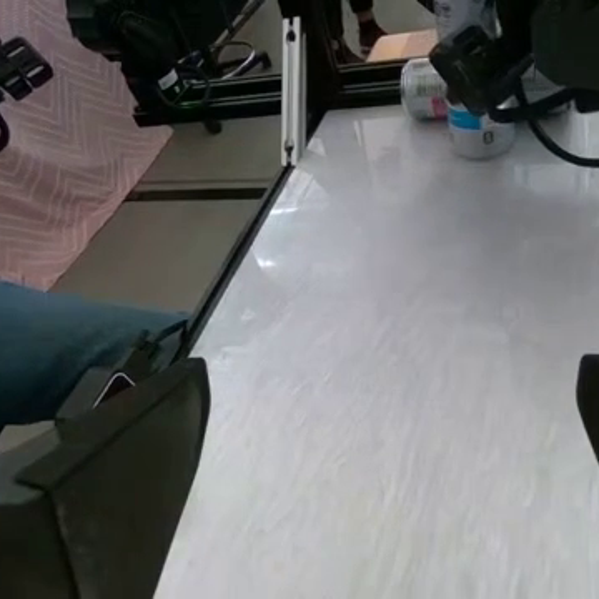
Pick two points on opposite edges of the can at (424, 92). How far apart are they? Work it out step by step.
True size ≈ 5.5 cm
Edge pixels: (424, 59), (424, 118)
Size in pixels = 118 - 59 = 59 px
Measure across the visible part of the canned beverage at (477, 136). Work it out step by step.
True size ≈ 5.5 cm
Edge pixels: (450, 126), (508, 148)
Size in pixels = sqrt((508 - 450)^2 + (148 - 126)^2) = 62 px
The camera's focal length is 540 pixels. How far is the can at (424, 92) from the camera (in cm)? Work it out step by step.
Distance from the camera = focal length * true size / size in pixels = 540 * 5.5 / 59 = 50.3 cm
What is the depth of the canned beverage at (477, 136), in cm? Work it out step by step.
Distance from the camera = focal length * true size / size in pixels = 540 * 5.5 / 62 = 47.9 cm
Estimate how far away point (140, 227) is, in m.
2.01
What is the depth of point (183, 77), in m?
0.69
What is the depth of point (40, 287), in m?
1.94
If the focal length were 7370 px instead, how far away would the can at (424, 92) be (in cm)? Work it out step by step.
Distance from the camera = focal length * true size / size in pixels = 7370 * 5.5 / 59 = 687.0 cm
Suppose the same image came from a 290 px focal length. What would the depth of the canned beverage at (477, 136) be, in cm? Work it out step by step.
Distance from the camera = focal length * true size / size in pixels = 290 * 5.5 / 62 = 25.7 cm
